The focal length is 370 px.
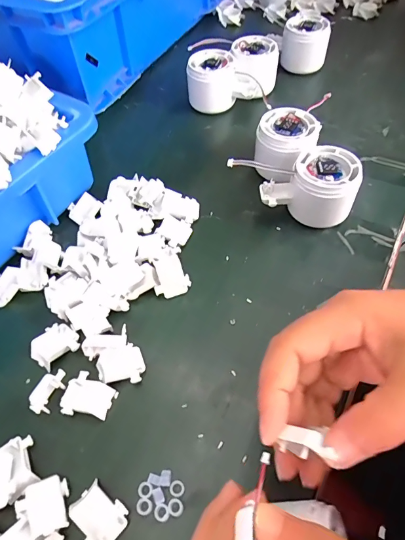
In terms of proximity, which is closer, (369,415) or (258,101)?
(369,415)

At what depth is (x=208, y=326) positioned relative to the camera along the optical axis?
0.966ft

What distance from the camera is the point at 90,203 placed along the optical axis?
362 millimetres

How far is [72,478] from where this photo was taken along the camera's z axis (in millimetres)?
237

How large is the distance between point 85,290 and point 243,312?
128 millimetres

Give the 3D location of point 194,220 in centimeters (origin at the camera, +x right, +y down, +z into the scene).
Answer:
(-0.8, -4.7, 35.0)

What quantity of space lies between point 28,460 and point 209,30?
618 millimetres

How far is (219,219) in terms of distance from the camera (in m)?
0.356

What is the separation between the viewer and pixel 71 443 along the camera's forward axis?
249 millimetres

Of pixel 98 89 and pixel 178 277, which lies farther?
pixel 98 89

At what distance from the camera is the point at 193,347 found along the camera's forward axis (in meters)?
0.285

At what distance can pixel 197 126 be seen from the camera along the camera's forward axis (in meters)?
0.443

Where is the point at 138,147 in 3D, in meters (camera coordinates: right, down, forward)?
(-0.076, -0.146, 0.442)

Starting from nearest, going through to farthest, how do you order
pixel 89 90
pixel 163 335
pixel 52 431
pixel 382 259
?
pixel 52 431, pixel 163 335, pixel 382 259, pixel 89 90

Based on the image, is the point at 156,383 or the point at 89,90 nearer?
the point at 156,383

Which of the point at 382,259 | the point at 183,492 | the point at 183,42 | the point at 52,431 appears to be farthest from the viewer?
the point at 183,42

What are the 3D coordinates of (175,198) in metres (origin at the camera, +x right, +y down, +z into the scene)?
(-0.025, -0.068, 0.353)

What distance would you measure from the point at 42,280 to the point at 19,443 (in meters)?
0.128

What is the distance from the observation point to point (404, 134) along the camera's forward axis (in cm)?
41.7

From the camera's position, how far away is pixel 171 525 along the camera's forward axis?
0.220 m

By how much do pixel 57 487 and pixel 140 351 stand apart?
0.098 meters

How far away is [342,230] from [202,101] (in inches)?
9.04

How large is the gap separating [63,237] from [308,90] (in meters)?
0.361
